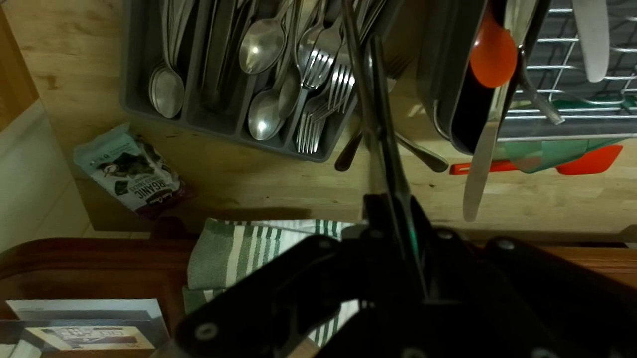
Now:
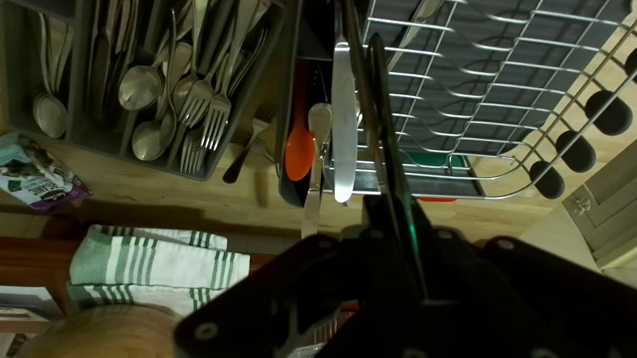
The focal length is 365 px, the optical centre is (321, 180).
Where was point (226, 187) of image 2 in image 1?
[337, 176]
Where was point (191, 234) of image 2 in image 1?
[315, 223]
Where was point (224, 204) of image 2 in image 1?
[332, 201]
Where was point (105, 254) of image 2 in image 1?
[227, 248]
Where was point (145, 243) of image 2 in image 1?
[268, 234]
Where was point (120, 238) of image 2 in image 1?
[242, 228]
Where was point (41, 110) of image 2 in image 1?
[156, 87]
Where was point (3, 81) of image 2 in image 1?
[125, 48]
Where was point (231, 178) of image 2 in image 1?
[344, 164]
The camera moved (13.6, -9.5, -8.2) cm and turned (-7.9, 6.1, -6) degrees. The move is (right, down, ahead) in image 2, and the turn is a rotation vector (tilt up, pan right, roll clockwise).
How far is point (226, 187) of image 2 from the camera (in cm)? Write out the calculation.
Same point in image 1: (337, 176)
Lens distortion: small
With the camera's turn undone = (337, 176) rotated by (7.9, -6.1, 6) degrees = (301, 125)
Parallax in x = 301 - 226 = 75 px
Pixels from centre = 301 - 321 = -20 px
Depth = (focal length · move right - pixels from centre · move ahead) / parallax = (365 · 13.6 - (-20) · (-8.2)) / 75 = (4964 - 164) / 75 = 4800 / 75 = 64.0 cm
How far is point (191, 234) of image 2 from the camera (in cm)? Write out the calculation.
Same point in image 1: (315, 223)
Lens distortion: small
With the camera's turn undone = (315, 223) rotated by (7.9, -6.1, 6) degrees = (274, 170)
Parallax in x = 274 - 191 = 83 px
Pixels from centre = 274 - 321 = -47 px
Depth = (focal length · move right - pixels from centre · move ahead) / parallax = (365 · 13.6 - (-47) · (-8.2)) / 83 = (4964 - 385.4) / 83 = 4578.6 / 83 = 55.2 cm
